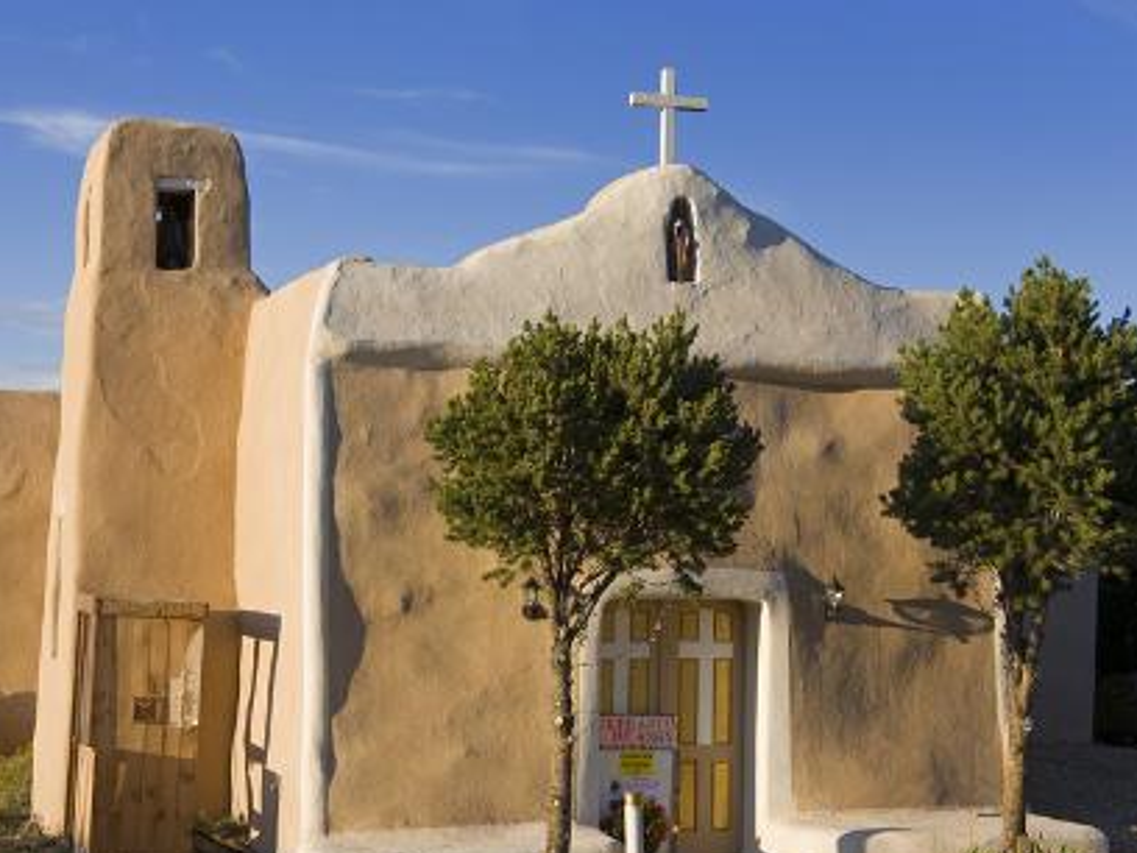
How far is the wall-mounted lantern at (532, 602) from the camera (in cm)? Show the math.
Edge pixels: (529, 578), (539, 621)
Real size ≈ 29.0 cm
Apparent size = √((539 - 529)² + (621 - 578)²) = 44 px
Focal length ≈ 1770 px
Distance = focal length · real size / apparent size = 1770 · 29.0 / 44 = 1166.6 cm
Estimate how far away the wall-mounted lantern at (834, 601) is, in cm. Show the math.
Edge pixels: (834, 574), (831, 621)
Real size ≈ 33.8 cm
Apparent size = √((834 - 831)² + (621 - 574)²) = 47 px
Distance = focal length · real size / apparent size = 1770 · 33.8 / 47 = 1272.9 cm
